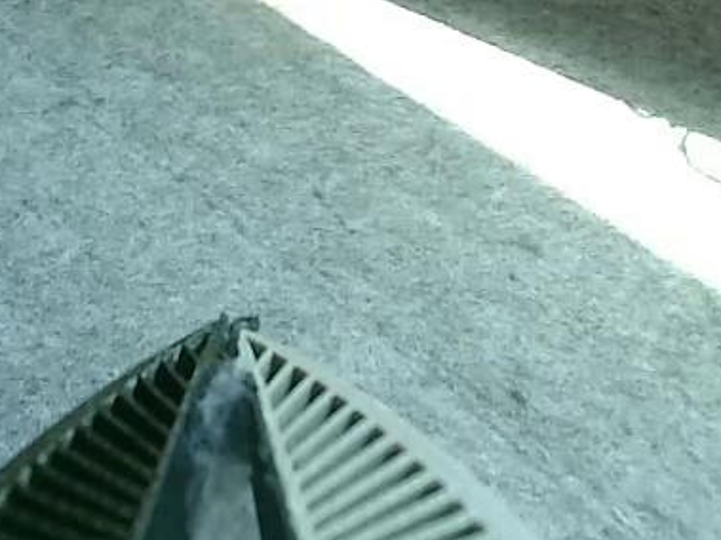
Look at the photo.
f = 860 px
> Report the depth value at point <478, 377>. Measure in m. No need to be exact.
0.26 meters
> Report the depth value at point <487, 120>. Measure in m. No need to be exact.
0.35 meters
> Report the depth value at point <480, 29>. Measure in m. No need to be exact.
0.40 meters
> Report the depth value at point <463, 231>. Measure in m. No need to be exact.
0.30 meters
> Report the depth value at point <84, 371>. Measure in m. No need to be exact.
0.24 meters
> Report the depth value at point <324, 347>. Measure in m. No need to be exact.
0.26 meters
